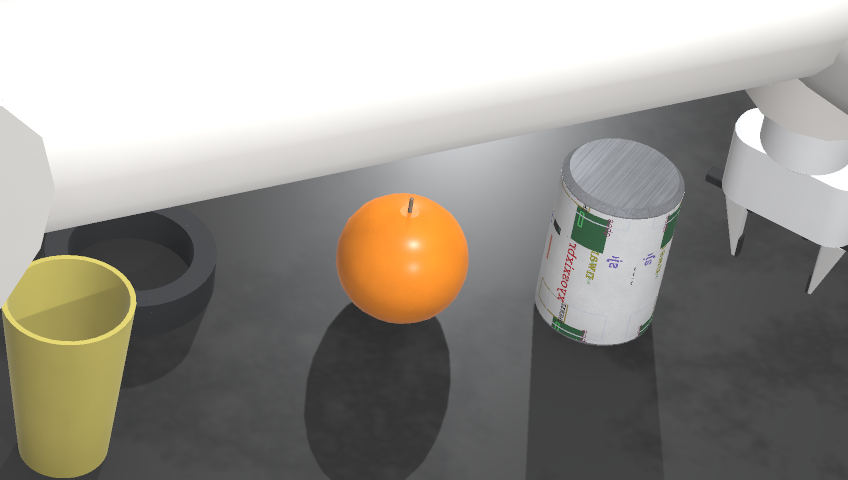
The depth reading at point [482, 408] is 4ft.
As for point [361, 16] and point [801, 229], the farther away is point [801, 229].
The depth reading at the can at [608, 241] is 4ft.
